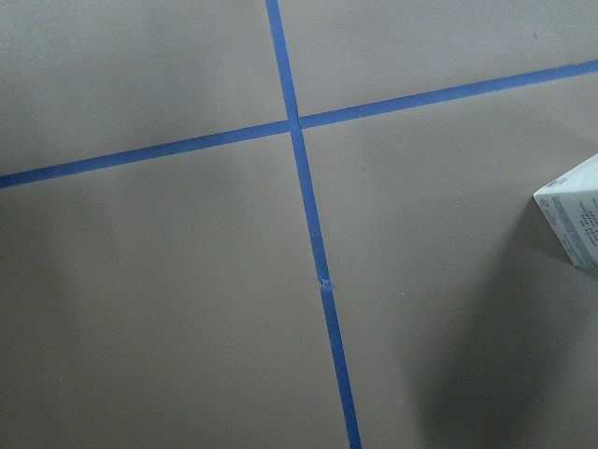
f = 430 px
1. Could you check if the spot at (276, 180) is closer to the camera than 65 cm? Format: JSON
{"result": true}
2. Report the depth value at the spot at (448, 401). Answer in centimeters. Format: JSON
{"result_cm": 36.2}
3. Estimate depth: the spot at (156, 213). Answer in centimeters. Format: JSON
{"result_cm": 36.0}
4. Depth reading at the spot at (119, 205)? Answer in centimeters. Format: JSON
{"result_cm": 36.0}
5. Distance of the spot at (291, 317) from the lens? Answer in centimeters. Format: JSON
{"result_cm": 36.1}
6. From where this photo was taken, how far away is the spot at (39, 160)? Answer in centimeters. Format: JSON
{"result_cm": 36.0}
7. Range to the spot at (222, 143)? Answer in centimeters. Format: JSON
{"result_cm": 35.7}
